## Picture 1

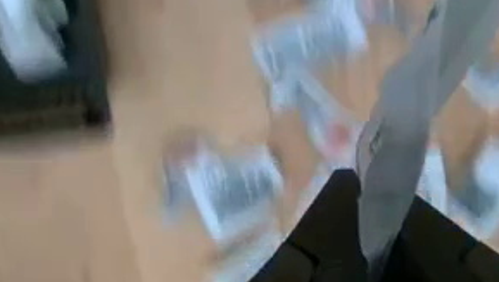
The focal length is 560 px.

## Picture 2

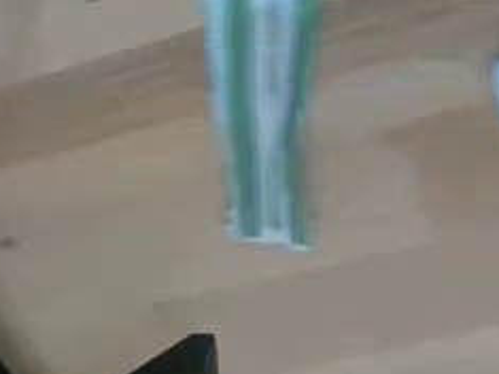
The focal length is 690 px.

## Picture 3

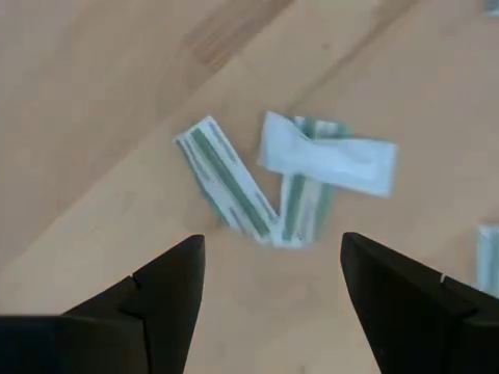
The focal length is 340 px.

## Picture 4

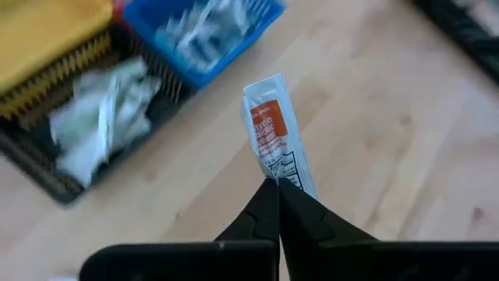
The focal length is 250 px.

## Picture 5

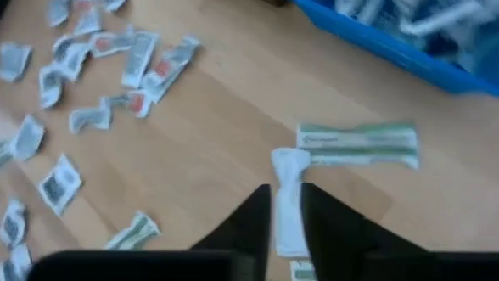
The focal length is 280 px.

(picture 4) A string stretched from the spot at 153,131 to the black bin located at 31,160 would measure 0.103 m.
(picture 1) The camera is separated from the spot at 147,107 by 0.324 m.
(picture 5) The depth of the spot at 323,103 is 0.225 m.
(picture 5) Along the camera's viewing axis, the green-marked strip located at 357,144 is 0.209 m out.
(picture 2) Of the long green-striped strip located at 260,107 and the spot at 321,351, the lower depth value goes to the long green-striped strip located at 260,107.
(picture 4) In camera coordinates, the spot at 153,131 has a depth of 0.263 m.
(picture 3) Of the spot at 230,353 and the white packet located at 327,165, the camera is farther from the spot at 230,353.
